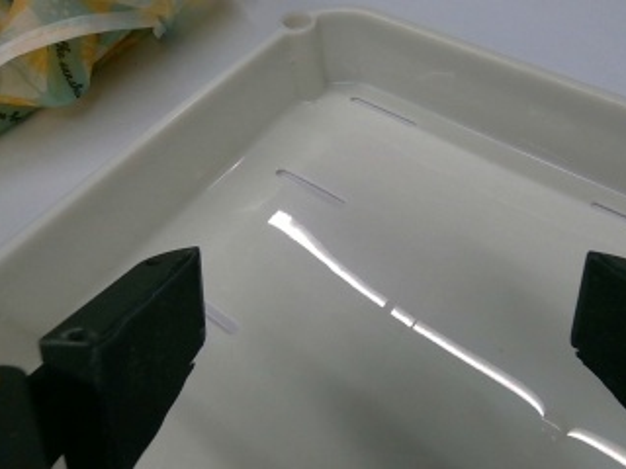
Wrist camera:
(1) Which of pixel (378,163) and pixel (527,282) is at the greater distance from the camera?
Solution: pixel (378,163)
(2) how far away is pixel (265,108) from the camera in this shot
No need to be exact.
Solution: 19 centimetres
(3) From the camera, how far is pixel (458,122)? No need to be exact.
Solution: 19 centimetres
